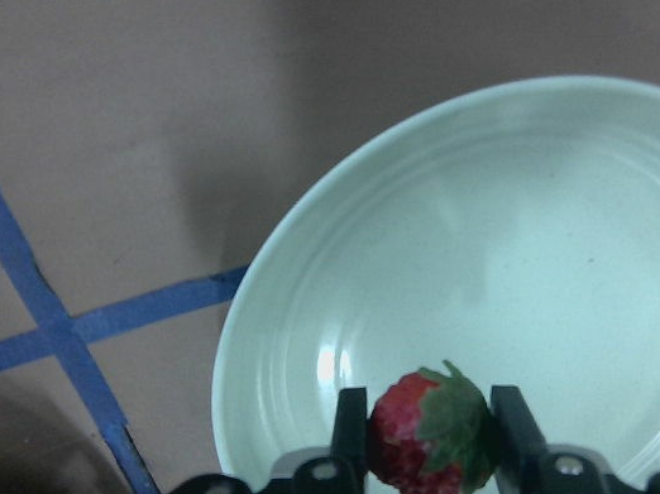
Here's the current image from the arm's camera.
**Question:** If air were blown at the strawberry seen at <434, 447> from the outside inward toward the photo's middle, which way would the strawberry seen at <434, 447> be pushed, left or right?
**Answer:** Left

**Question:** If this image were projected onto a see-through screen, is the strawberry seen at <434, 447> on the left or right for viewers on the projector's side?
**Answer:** Right

